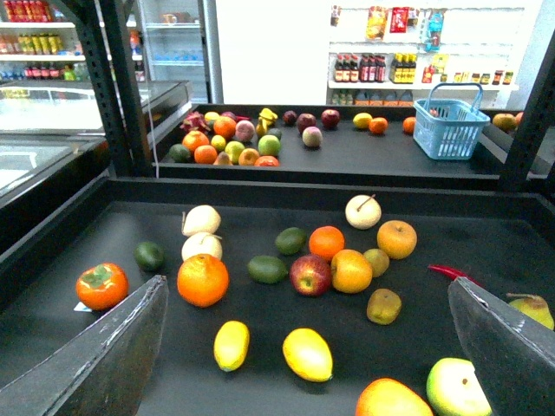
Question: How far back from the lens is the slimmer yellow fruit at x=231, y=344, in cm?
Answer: 55.0 cm

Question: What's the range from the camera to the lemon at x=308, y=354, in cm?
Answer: 53.3 cm

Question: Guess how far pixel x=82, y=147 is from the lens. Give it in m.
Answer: 1.043 m

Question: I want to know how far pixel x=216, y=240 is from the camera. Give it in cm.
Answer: 76.2 cm

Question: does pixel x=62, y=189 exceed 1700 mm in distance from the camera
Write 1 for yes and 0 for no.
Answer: 0

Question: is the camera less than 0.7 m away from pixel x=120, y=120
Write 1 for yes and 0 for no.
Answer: 0

